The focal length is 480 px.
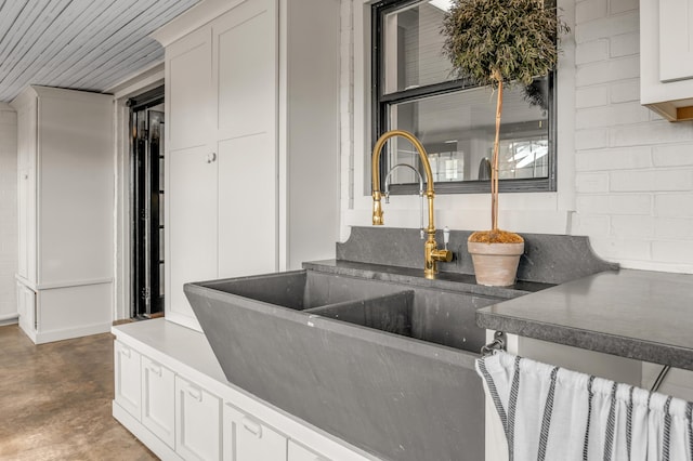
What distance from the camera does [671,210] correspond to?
147cm

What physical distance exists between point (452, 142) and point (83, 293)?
166 inches

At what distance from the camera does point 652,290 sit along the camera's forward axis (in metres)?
1.20

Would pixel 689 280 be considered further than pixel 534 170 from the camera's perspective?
No

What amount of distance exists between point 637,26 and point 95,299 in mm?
5029

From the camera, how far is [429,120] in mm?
2287

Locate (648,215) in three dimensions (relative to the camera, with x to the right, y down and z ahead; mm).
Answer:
(953, -46, 1522)

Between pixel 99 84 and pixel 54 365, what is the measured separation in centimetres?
256

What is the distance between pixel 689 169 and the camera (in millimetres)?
1432

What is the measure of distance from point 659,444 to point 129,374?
8.56ft

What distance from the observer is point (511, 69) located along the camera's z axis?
156cm

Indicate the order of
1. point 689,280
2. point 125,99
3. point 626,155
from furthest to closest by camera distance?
point 125,99, point 626,155, point 689,280

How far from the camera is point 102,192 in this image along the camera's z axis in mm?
4898

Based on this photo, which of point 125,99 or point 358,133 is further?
point 125,99

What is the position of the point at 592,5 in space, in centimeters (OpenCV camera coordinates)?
(83, -76, 163)

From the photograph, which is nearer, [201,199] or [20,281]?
[201,199]

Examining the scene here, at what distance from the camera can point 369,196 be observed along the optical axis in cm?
242

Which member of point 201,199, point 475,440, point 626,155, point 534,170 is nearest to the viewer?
point 475,440

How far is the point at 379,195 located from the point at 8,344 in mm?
4423

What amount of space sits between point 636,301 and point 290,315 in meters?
0.85

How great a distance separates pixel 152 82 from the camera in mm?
4227

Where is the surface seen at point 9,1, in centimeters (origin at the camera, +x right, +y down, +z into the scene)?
(-185, -126, 264)

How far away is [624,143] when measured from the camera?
1.56m
